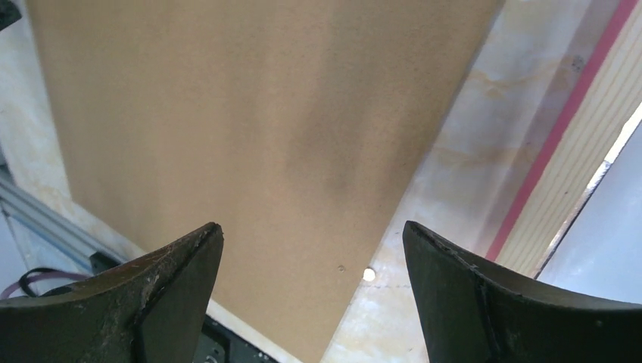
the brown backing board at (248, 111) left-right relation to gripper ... left
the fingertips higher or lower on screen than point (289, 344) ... higher
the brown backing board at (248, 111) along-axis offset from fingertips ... 72 millimetres
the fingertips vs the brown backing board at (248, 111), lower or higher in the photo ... lower
